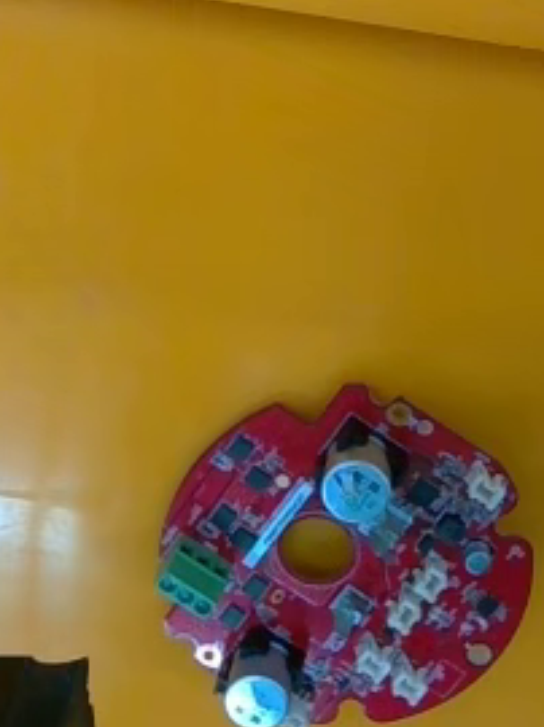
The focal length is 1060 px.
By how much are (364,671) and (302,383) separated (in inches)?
3.09

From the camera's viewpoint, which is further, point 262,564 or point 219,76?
point 262,564

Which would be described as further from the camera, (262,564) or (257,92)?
(262,564)

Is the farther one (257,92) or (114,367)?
(114,367)

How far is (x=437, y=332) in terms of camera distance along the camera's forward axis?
0.832 ft

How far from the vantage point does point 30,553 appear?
28.3cm

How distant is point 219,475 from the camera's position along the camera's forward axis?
268 mm

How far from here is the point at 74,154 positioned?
0.764ft

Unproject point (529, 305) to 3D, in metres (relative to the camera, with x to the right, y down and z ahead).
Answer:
(0.061, -0.014, 0.251)

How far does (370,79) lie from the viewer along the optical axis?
224 mm

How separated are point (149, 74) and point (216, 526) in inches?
4.47

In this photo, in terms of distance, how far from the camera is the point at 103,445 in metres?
0.268

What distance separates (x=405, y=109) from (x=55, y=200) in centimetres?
8.1

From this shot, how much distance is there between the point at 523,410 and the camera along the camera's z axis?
264mm

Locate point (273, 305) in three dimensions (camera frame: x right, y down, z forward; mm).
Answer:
(0, -14, 250)

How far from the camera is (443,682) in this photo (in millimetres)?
284

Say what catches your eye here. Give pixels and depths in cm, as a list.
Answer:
- circuit board (346, 591): 27.7 cm

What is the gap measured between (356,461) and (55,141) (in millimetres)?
99
